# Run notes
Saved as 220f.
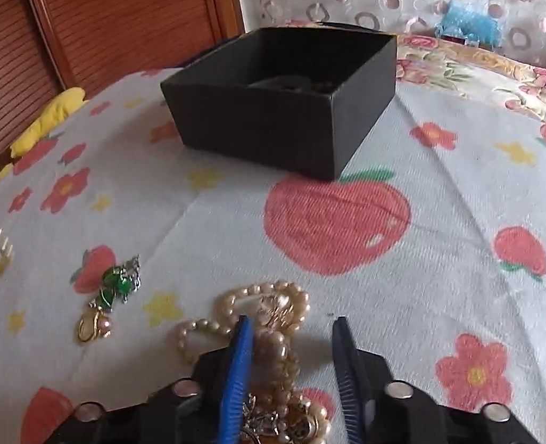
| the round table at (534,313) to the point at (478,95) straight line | 93.0 centimetres. |
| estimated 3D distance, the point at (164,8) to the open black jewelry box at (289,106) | 114.7 centimetres. |
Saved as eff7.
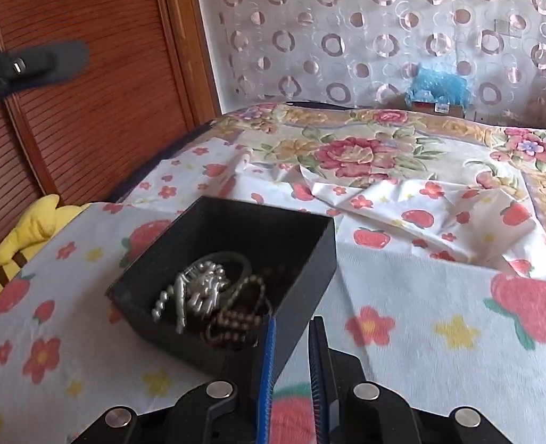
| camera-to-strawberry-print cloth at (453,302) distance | 22.1 centimetres. |
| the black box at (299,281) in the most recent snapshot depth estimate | 19.9 centimetres. |
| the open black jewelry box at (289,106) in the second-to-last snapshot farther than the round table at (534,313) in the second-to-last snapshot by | 5.3 centimetres. |
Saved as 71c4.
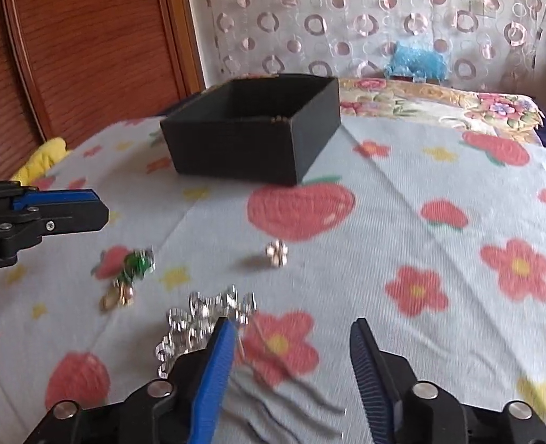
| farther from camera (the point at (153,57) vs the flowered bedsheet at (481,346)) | The point at (153,57). |
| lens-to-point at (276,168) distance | 25.5 centimetres. |
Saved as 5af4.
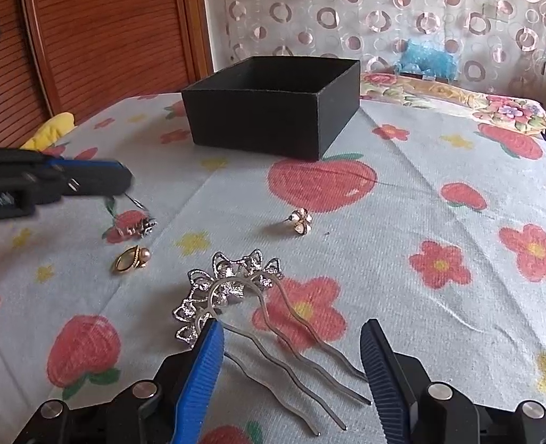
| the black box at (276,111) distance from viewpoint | 24.2 centimetres. |
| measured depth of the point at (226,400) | 12.1 centimetres. |
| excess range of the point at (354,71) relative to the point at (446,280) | 13.0 centimetres. |
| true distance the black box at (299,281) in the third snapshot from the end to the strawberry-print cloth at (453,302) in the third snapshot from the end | 12.8 centimetres. |
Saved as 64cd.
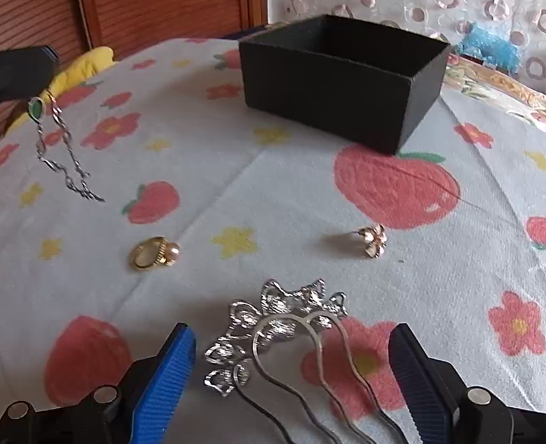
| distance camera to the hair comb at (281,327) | 12.2 centimetres. |
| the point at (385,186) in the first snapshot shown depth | 18.2 centimetres. |
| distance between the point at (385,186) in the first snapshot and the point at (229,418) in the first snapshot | 15.3 centimetres. |
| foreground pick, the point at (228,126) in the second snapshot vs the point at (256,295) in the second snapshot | The point at (256,295) in the second snapshot. |
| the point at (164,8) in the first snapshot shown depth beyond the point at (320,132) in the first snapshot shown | 79.6 centimetres. |
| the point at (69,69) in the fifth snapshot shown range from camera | 53.3 centimetres. |
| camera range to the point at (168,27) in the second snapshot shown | 110.5 centimetres. |
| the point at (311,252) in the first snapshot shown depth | 16.0 centimetres. |
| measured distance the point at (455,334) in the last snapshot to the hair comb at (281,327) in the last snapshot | 7.6 centimetres. |
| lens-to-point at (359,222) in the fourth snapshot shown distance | 19.6 centimetres. |
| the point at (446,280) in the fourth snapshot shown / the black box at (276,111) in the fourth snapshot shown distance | 17.0 centimetres. |
